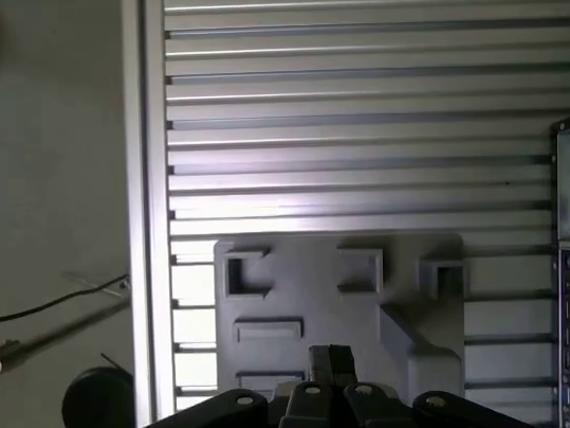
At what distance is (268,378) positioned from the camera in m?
0.35

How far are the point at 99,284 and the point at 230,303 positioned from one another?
0.97 meters

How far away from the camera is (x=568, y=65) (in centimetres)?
36.0

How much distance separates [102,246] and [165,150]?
3.041 feet

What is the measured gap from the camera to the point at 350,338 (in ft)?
1.17

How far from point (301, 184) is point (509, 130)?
18.7cm

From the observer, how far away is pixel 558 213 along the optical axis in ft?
1.15

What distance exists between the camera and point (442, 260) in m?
0.33

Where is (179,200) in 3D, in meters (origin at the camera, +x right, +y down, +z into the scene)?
(-0.094, -0.011, 0.375)

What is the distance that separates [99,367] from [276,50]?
3.739 ft

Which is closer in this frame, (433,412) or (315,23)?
(433,412)

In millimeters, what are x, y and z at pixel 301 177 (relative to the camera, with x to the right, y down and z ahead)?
(15, -32, 370)

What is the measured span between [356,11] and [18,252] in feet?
3.99

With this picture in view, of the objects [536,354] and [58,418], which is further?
[58,418]

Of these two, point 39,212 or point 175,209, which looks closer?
point 175,209

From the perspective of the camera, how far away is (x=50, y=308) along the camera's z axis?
1204 mm

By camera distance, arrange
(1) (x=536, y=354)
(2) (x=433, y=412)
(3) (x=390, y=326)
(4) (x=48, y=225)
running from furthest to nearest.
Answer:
1. (4) (x=48, y=225)
2. (1) (x=536, y=354)
3. (3) (x=390, y=326)
4. (2) (x=433, y=412)

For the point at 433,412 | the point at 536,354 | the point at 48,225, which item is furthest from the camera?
the point at 48,225

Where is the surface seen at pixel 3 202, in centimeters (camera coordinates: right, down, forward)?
(-80.9, -3.1, 121.3)

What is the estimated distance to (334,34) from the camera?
14.62 inches

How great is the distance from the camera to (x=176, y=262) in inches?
14.83

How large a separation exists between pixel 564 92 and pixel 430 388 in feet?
0.97

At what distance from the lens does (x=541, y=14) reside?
362mm
